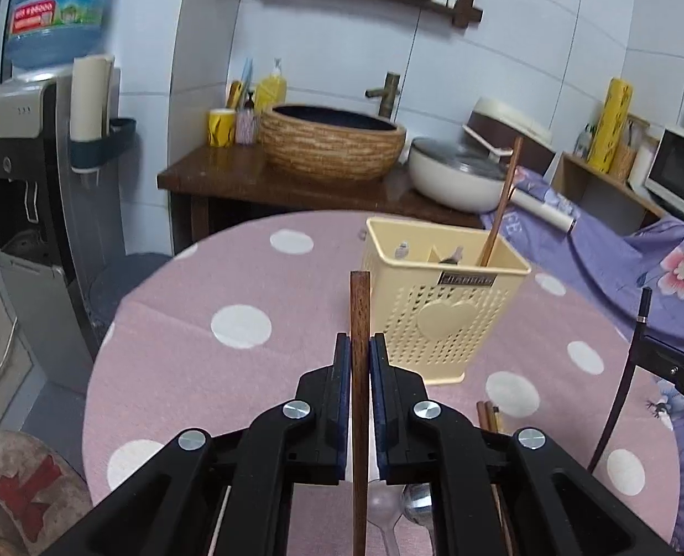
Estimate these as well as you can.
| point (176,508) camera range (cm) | 4 |
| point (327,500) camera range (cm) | 23 |
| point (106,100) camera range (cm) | 48 |
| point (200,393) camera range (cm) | 29 |
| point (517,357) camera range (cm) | 39 |
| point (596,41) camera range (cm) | 79 |
